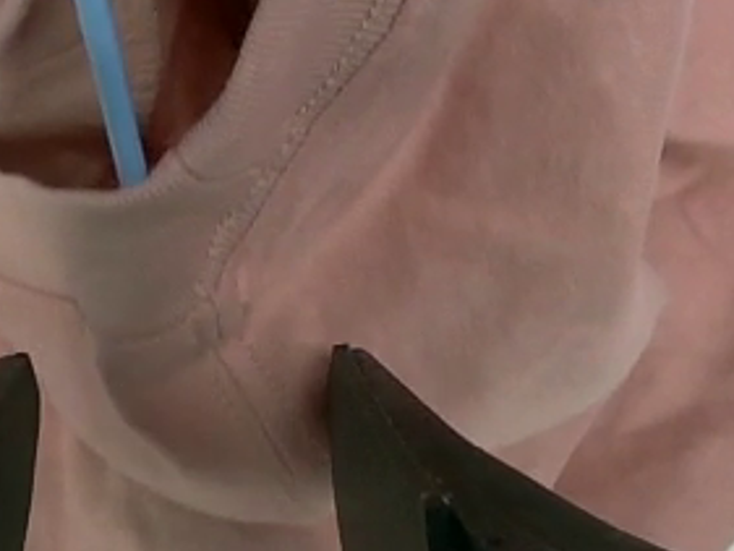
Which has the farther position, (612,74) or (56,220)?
(612,74)

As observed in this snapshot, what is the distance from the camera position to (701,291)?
248mm

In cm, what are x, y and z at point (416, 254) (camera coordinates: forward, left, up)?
(16.2, -0.7, 0.3)

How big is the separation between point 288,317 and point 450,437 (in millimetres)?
50

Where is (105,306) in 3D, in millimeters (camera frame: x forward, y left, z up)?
(146, 38, -5)

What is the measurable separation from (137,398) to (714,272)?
14.8cm

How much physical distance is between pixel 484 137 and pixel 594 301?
0.03m

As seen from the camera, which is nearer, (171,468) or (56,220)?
(56,220)

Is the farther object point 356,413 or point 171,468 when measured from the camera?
point 171,468

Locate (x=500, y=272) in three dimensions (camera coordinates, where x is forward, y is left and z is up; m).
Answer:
(0.164, -0.020, 0.000)

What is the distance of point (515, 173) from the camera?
16.3cm

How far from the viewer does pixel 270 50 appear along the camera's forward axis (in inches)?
4.63

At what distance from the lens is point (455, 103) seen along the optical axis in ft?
0.53

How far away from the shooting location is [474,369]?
16.7cm

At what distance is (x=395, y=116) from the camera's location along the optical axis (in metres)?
0.14

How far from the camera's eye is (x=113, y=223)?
133mm

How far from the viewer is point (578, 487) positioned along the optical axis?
0.820ft

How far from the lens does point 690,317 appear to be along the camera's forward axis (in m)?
0.25

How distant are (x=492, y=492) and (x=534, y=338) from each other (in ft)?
0.24

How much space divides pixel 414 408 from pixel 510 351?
49 mm
